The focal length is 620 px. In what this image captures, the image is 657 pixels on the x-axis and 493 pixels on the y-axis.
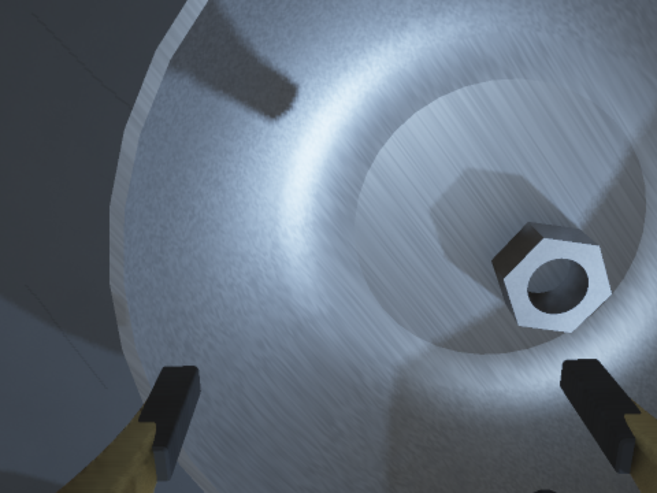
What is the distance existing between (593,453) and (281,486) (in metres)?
0.09

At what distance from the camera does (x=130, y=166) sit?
122 mm

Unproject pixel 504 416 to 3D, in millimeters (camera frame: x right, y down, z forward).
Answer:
(53, 52, 189)

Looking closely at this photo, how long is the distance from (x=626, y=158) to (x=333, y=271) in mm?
85

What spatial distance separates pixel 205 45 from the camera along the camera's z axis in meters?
0.12

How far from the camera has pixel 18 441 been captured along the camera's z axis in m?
0.20

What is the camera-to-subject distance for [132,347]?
0.14 meters

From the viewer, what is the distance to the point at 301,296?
17.5 centimetres

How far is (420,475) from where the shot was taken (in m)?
0.18

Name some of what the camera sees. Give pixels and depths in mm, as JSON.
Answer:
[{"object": "bowl", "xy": [389, 217], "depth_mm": 173}, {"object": "nut", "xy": [561, 299], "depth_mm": 174}]

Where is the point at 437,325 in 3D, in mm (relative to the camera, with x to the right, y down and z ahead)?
(32, 23, 185)

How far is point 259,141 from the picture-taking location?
0.494 feet

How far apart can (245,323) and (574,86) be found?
4.13 inches

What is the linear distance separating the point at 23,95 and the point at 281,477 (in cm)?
12.2

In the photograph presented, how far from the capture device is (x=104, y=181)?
0.569 ft
